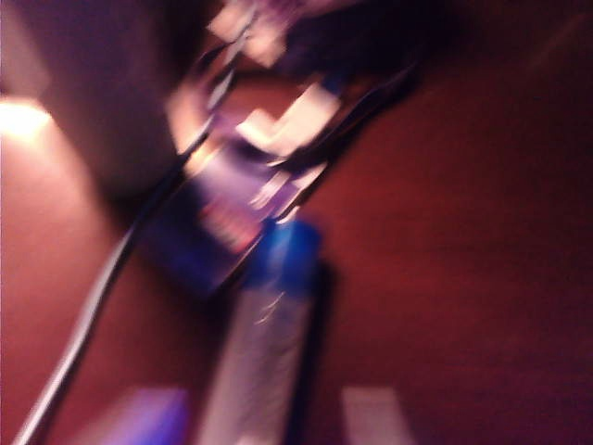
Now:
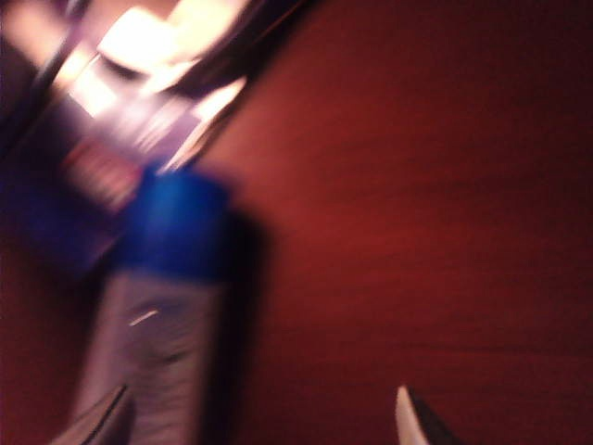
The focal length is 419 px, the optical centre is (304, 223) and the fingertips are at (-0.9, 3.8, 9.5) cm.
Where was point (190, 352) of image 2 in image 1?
[293, 348]
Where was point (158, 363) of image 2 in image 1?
[274, 354]
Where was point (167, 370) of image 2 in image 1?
[279, 359]
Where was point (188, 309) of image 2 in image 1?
[292, 317]
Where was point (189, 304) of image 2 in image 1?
[293, 314]
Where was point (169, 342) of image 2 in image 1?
[280, 339]
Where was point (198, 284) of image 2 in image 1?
[299, 300]
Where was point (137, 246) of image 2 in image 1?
[263, 270]
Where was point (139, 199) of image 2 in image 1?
[264, 239]
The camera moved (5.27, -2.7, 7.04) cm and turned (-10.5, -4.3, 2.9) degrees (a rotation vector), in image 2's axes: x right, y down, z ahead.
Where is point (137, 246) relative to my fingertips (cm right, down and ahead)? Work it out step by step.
In image 1: (263, 270)
Lens distortion: small
Corrected for the turn = (263, 270) rotated by (10.5, 4.3, -2.9) degrees = (295, 194)
Parallax in x = 295 - 137 = 158 px
Pixels from centre = 295 - 304 = -9 px
Depth = (focal length × move right - pixels from centre × move ahead) / parallax = (419 × 5.27 - (-9) × 7.04) / 158 = (2208.13 - (-63.36)) / 158 = 2271.49 / 158 = 14.4 cm
Right of the camera = (x - centre x) × depth / focal length = (137 - 304) × 14.4 / 419 = -5.7 cm
Down from the camera = (y - centre y) × depth / focal length = (246 - 223) × 14.4 / 419 = 0.8 cm
Offset = (right, down, depth) - fingertips = (-5.7, 0.8, 14.4) - (-0.9, 3.8, 9.5) = (-4.8, -3.0, 4.9) cm
Between the fingers? no
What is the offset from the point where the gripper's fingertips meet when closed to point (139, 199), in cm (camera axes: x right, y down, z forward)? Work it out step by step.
In image 1: (264, 239)
Lens distortion: small
Corrected for the turn = (264, 239) rotated by (10.5, 4.3, -2.9) degrees = (294, 163)
Parallax in x = 294 - 139 = 155 px
Pixels from centre = 294 - 304 = -10 px
Depth = (focal length × move right - pixels from centre × move ahead) / parallax = (419 × 5.27 - (-10) × 7.04) / 155 = (2208.13 - (-70.4)) / 155 = 2278.53 / 155 = 14.7 cm
Right of the camera = (x - centre x) × depth / focal length = (139 - 304) × 14.7 / 419 = -5.8 cm
Down from the camera = (y - centre y) × depth / focal length = (199 - 223) × 14.7 / 419 = -0.8 cm
Offset = (right, down, depth) - fingertips = (-5.8, -0.8, 14.7) - (-0.9, 3.8, 9.5) = (-4.9, -4.6, 5.2) cm
Between the fingers? no
